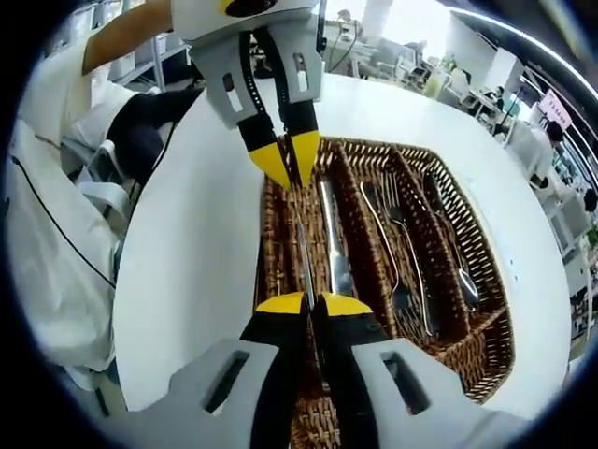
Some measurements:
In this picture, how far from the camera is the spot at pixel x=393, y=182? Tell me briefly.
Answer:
I'd say 247 mm.
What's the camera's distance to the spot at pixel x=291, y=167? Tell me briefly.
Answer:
The spot at pixel x=291, y=167 sits about 149 mm away.
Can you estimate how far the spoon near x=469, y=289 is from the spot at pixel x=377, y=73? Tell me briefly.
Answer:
Best guess: 2630 mm.
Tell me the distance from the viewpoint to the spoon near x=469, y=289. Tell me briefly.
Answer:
I'd estimate 150 mm.
